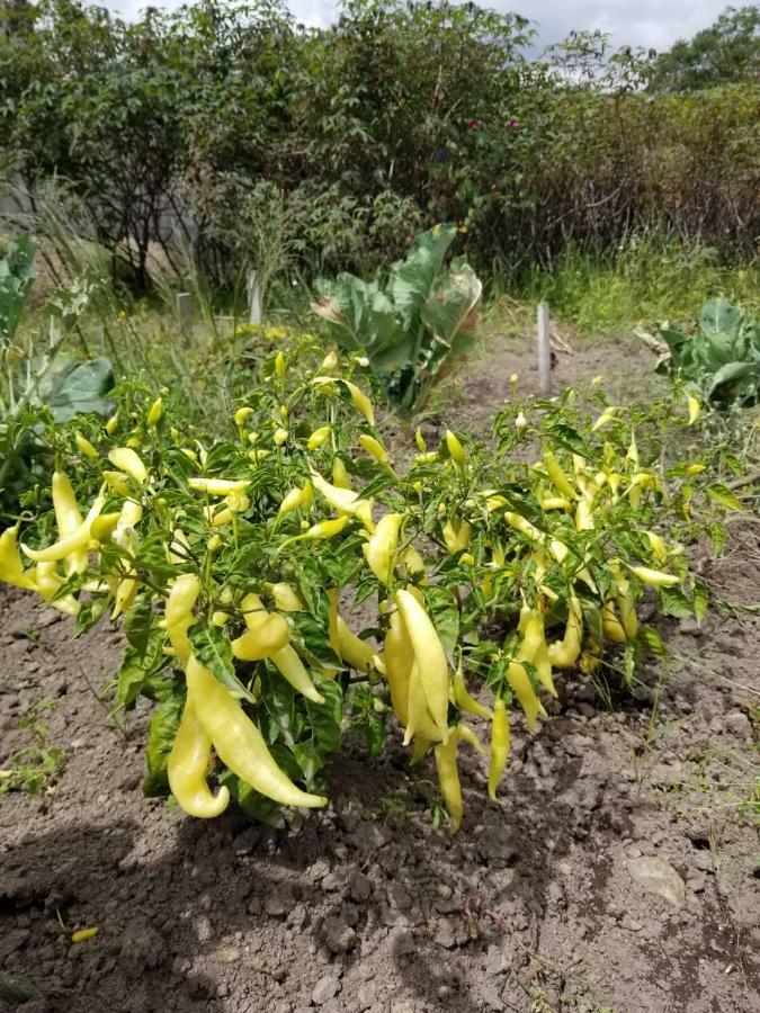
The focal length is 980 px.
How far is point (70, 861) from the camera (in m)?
1.010
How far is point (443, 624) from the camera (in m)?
0.871
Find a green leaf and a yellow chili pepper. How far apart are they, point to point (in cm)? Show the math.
Green leaf: at (161, 745), depth: about 91.0 cm
Yellow chili pepper: at (427, 659), depth: about 84.7 cm
Gap across the image: about 26.0 cm
Depth gap = 91.0 - 84.7 = 6.3 cm
Total distance = sqrt(gap across the image^2 + depth gap^2) = sqrt(26.0^2 + 6.3^2) = 26.8 cm
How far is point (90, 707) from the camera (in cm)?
120.6
